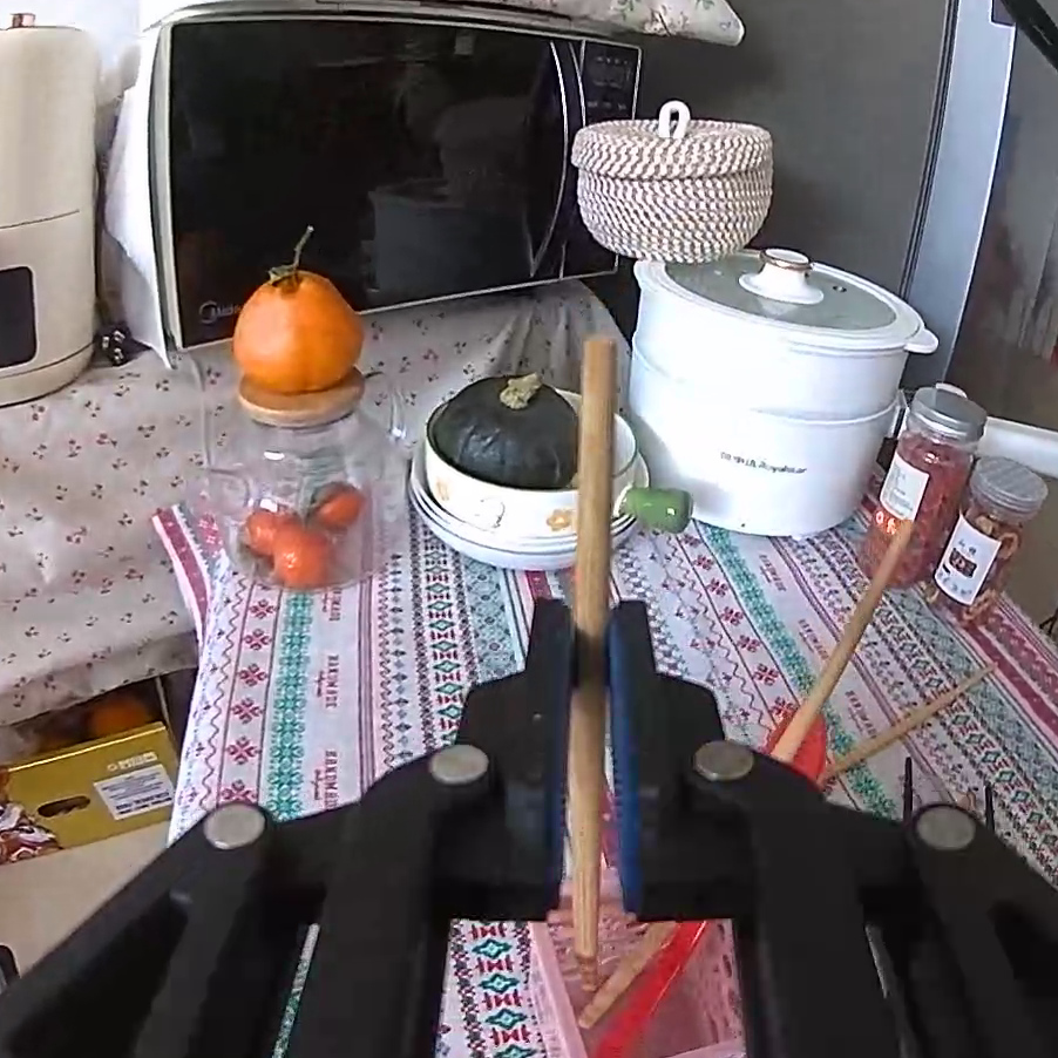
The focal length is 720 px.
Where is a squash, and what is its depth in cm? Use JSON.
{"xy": [511, 431], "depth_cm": 47.1}
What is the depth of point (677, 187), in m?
0.518
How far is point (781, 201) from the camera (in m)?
0.776
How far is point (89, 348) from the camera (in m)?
0.497
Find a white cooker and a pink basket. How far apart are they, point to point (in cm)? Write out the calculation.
White cooker: pixel (766, 361), depth ~ 47.8 cm
Pink basket: pixel (700, 1003), depth ~ 23.1 cm
Offset in the image plane ~ 29.8 cm
Depth offset = 47.8 - 23.1 = 24.7 cm
Straight-line distance = sqrt(offset in the image plane**2 + depth offset**2) = sqrt(29.8**2 + 24.7**2) = 38.7 cm
